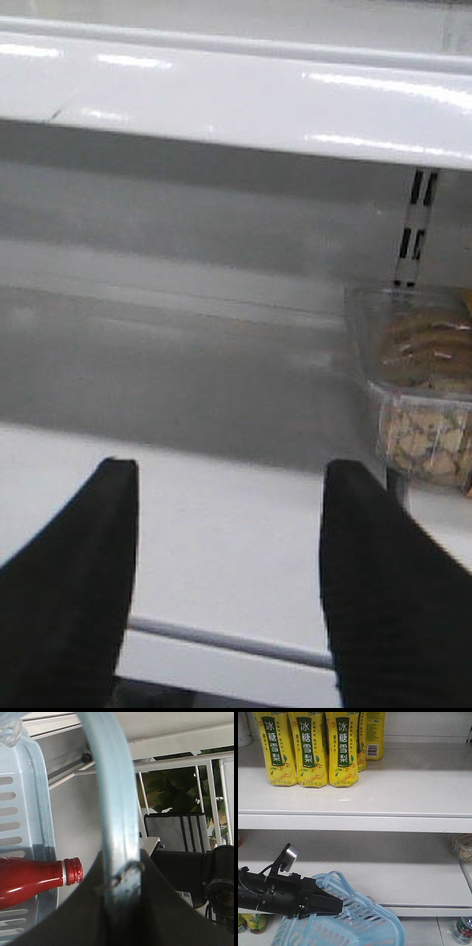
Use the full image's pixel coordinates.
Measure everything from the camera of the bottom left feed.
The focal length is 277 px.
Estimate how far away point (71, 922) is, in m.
0.063
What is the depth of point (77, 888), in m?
0.079
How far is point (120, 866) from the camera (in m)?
0.076
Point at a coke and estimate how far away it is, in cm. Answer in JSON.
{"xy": [5, 880], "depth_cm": 26.4}
